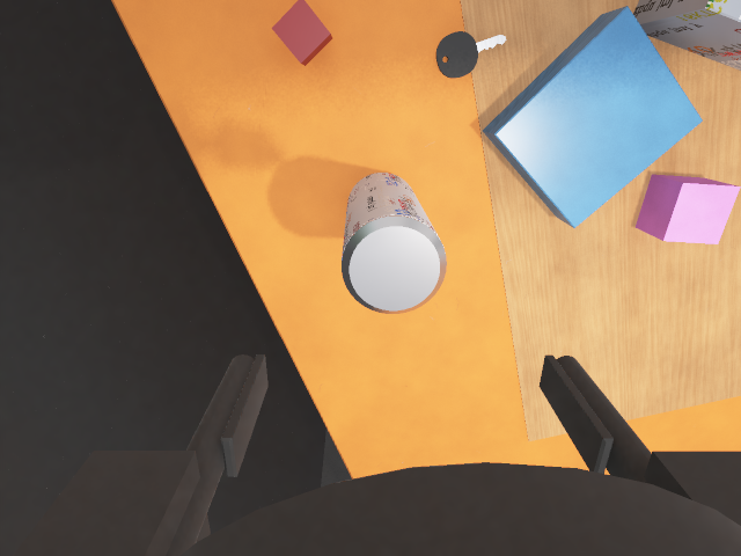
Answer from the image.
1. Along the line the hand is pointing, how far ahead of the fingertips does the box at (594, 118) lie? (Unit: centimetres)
21 centimetres.
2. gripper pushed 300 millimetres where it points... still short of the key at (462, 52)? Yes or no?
No.
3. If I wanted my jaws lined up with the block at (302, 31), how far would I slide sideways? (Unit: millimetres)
Left 49 millimetres.
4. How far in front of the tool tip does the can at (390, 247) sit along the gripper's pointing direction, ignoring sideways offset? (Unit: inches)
4 inches.
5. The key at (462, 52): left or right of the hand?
Right.
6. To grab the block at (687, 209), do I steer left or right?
Right.
